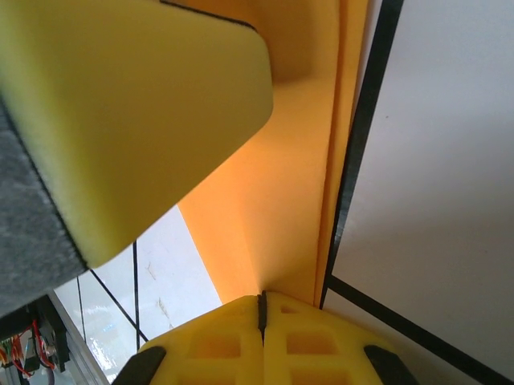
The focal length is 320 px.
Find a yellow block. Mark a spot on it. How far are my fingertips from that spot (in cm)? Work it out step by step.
Where the fingertips would meet: pixel (263, 312), depth ≈ 9.3 cm
Yellow block: pixel (131, 95), depth ≈ 3.9 cm
Ahead = object depth - fingertip depth = 3.9 - 9.3 = -5.4 cm
Right of the fingertips ≈ -1.7 cm
Down from the fingertips ≈ -4.7 cm
Total distance = √(ahead² + right² + down²) = √((-5.4)² + (-1.7)² + (-4.7)²) = 7.4 cm
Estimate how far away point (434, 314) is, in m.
0.06
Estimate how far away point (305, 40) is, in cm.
6.5
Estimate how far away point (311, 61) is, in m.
0.07
